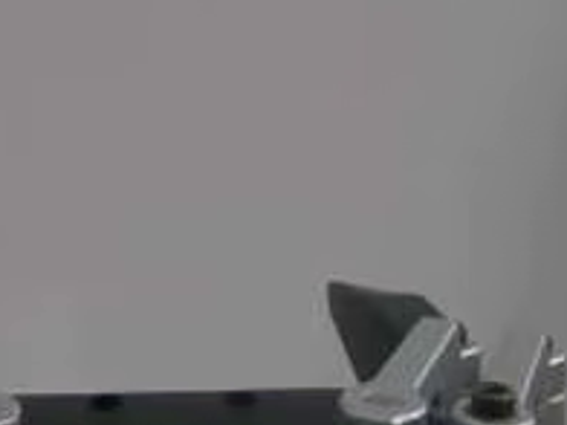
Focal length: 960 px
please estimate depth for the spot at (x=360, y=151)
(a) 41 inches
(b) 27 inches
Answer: (b) 27 inches
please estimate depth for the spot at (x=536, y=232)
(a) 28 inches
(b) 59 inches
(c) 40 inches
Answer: (a) 28 inches
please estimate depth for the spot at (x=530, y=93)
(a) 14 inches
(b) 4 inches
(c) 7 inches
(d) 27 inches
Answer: (d) 27 inches
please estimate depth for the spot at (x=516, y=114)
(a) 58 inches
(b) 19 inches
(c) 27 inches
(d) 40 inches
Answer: (c) 27 inches
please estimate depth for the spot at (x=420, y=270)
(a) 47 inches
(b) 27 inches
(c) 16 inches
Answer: (b) 27 inches
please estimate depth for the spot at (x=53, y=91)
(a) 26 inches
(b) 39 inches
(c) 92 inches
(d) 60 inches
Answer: (a) 26 inches
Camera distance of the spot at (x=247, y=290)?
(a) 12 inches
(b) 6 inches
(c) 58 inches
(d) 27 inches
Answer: (d) 27 inches
